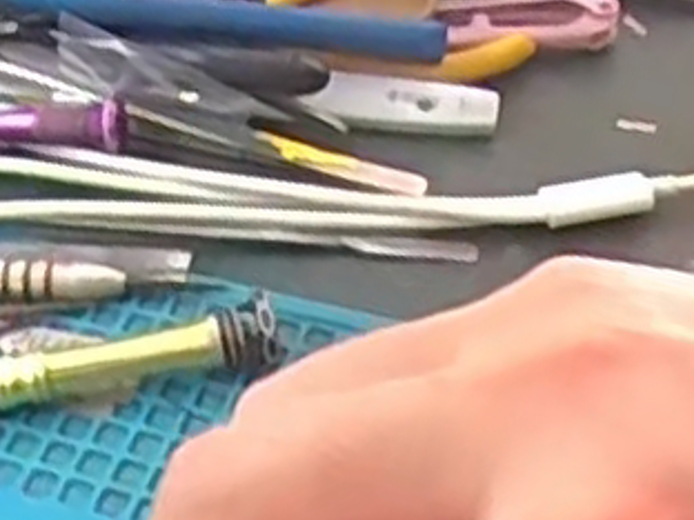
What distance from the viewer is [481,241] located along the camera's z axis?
1.159 feet

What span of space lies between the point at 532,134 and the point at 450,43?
0.038m

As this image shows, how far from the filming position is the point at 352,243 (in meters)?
0.353

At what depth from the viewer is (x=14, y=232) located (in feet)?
1.156

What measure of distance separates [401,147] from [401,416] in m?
0.195

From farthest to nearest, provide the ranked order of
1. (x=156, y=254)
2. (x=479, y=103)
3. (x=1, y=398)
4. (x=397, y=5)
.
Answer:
(x=397, y=5), (x=479, y=103), (x=156, y=254), (x=1, y=398)

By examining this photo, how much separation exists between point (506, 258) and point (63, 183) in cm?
11.0

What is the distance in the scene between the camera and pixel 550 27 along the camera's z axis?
0.415 m

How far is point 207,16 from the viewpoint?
0.381 m

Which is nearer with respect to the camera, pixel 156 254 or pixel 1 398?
pixel 1 398

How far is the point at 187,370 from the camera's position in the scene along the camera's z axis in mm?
315

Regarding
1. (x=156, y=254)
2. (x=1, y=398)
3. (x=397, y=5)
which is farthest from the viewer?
(x=397, y=5)

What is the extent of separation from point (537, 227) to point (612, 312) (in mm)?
152

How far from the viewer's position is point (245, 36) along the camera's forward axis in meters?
0.384

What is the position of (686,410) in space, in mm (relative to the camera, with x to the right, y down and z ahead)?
(43, 19, 188)

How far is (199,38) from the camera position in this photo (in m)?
0.382

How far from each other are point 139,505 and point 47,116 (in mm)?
117

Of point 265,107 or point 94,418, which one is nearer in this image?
point 94,418

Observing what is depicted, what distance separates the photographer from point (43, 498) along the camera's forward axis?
0.296 meters

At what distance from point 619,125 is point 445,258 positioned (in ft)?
0.233

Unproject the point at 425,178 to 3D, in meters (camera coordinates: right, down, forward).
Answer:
(0.020, -0.020, 0.371)

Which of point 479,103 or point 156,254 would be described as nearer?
point 156,254

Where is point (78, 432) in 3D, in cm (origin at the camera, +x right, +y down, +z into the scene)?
(-5.6, 3.6, 30.8)
